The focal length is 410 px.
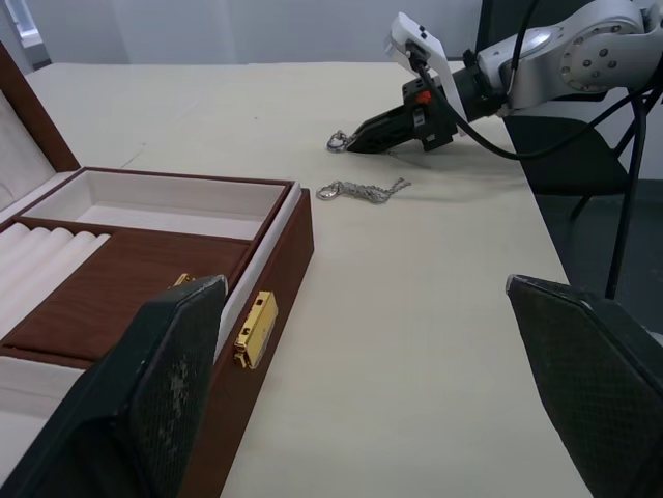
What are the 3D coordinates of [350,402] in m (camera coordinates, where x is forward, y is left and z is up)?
(0.196, -0.009, -0.075)

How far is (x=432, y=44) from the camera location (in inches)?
13.04

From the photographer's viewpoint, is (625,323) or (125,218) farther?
(125,218)

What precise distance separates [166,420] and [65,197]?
25.0 cm

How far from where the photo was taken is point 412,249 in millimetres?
288

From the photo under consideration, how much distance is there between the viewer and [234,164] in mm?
405

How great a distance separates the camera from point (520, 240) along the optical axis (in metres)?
0.290

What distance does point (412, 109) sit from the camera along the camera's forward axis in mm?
368

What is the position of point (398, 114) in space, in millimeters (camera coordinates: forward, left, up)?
(378, -61, 123)

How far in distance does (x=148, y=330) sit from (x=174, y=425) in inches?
0.67

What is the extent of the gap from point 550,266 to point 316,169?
0.218 meters

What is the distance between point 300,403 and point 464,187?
23.5cm

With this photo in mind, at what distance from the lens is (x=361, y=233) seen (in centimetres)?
30.4

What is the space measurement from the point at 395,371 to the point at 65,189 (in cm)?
23.3

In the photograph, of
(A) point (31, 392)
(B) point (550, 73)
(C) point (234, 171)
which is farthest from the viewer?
(C) point (234, 171)

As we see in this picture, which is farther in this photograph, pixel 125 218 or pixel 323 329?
pixel 125 218

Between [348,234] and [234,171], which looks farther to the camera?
[234,171]

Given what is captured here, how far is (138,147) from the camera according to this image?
0.450 m

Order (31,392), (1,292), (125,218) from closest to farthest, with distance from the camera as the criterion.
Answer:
(31,392) → (1,292) → (125,218)

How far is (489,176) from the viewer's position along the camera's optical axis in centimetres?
36.1

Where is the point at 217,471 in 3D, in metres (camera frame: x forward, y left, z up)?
(0.157, 0.045, -0.087)

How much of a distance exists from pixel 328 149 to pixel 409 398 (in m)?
0.287

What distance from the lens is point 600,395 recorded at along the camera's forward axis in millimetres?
66
